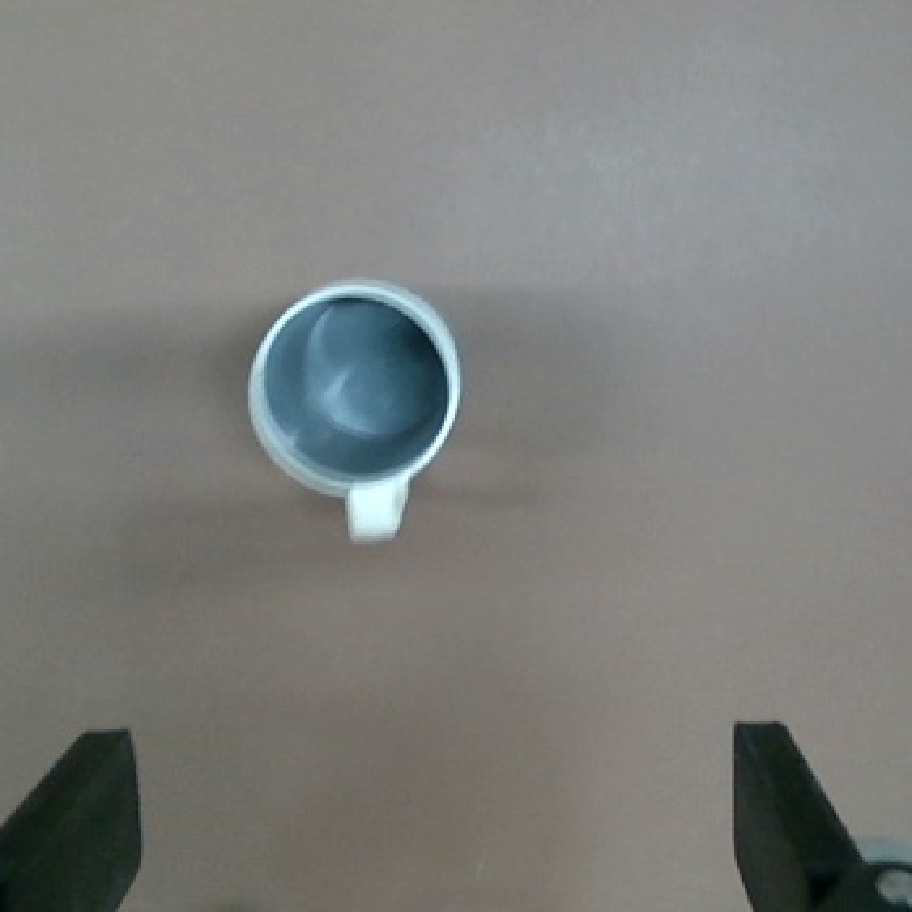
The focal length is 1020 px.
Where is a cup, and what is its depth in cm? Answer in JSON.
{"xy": [356, 380], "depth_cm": 48.9}
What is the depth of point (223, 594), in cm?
51.6
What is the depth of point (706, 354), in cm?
50.5
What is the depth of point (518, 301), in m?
0.501
